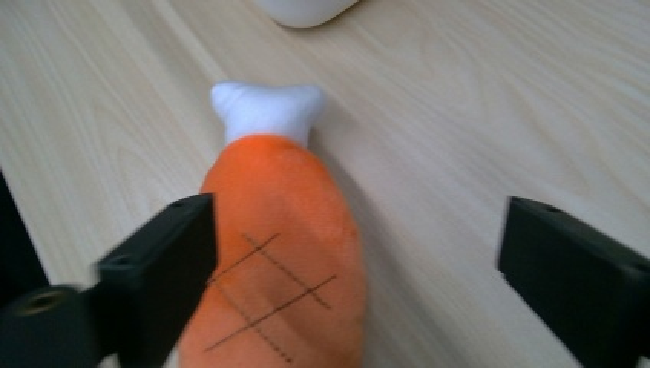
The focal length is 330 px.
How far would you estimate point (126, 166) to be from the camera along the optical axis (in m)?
0.197

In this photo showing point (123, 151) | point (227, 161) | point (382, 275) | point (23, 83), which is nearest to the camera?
point (227, 161)

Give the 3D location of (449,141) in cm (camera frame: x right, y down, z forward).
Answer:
(6.5, -2.2, 17.3)

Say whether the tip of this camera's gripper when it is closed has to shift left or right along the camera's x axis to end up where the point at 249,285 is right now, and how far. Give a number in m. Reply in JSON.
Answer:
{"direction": "left", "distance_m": 0.035}

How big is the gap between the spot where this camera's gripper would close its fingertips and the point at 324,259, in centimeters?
2.4

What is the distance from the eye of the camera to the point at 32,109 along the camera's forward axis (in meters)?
0.221

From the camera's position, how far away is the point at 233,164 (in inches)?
5.25

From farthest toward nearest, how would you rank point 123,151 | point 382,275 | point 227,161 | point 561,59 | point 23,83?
point 23,83, point 123,151, point 561,59, point 382,275, point 227,161

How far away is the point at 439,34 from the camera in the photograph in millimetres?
194

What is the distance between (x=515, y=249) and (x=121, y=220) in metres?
0.192

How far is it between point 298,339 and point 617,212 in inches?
6.06

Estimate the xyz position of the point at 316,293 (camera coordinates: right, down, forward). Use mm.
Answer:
(-3, 39, 117)

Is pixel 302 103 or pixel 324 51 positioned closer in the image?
pixel 302 103

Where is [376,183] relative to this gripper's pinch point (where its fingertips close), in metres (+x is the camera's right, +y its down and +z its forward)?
(0.018, -0.007, 0.060)

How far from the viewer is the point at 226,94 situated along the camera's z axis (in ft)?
0.494

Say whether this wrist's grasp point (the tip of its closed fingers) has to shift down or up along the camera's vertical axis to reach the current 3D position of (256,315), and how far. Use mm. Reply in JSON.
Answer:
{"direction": "down", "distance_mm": 39}

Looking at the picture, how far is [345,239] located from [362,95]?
9.5 cm

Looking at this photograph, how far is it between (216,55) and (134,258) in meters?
0.182

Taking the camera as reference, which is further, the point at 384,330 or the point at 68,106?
the point at 68,106

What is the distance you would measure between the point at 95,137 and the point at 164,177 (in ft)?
0.195

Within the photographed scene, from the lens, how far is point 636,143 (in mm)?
160

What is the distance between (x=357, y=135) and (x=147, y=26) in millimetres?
170

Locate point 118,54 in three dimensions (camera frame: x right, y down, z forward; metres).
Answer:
(-0.140, -0.088, 0.225)

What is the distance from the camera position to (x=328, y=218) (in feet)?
0.417

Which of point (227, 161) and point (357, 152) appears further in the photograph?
point (357, 152)

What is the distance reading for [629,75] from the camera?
0.171 metres

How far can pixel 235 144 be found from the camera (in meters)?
0.140
